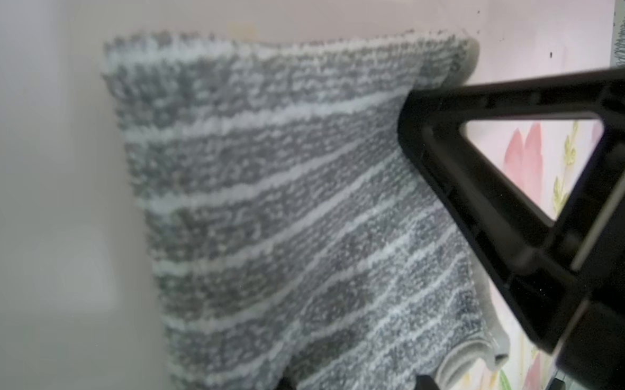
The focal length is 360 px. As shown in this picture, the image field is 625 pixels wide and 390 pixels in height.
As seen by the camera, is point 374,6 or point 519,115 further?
point 374,6

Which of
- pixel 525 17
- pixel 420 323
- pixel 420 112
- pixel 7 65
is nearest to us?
pixel 7 65

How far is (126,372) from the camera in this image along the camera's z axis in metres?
0.09

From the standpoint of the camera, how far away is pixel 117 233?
0.08 m

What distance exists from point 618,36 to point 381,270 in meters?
0.47

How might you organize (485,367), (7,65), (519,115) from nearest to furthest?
1. (7,65)
2. (519,115)
3. (485,367)

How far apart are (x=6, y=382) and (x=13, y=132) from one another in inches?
1.72

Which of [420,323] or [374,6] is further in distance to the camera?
[420,323]

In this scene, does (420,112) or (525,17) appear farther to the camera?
(525,17)

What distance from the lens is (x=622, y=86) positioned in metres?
0.07

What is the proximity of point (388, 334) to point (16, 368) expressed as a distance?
106 millimetres

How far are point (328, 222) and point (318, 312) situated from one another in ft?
0.09

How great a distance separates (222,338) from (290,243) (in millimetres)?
27

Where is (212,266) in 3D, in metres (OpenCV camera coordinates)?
(-0.022, 0.015, 0.085)

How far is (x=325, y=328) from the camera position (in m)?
0.11

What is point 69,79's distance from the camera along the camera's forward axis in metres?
0.07

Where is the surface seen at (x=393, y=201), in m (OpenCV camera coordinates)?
(0.030, 0.002, 0.129)

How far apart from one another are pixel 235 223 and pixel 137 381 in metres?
0.04

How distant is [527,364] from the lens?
0.928ft

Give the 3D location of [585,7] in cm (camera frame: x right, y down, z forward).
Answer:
(22.4, -14.4, 26.6)

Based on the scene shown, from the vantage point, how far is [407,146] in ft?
0.39

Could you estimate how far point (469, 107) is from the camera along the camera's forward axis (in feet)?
0.33

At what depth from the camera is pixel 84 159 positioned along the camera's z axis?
0.08 m
